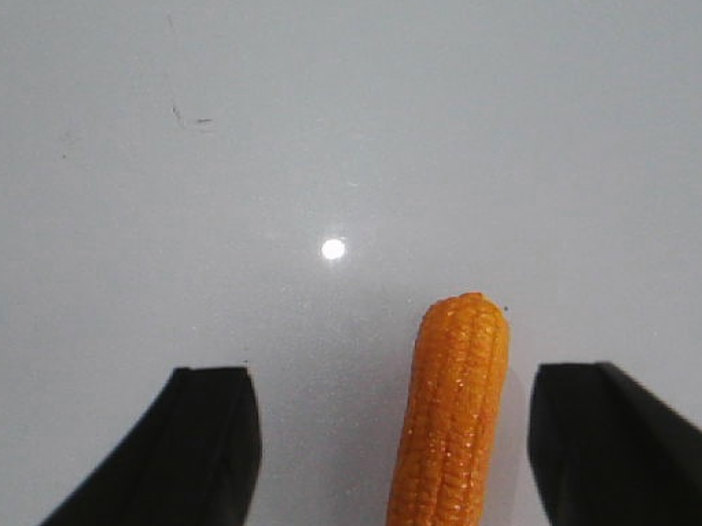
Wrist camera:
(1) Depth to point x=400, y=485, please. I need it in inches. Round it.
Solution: 11 in
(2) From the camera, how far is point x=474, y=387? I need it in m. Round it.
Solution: 0.30 m
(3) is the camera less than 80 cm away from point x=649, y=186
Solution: yes
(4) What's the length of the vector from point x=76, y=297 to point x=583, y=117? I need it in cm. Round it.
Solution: 32 cm
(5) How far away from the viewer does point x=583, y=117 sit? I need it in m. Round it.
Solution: 0.42 m
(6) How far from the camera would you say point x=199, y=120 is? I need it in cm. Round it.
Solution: 46 cm
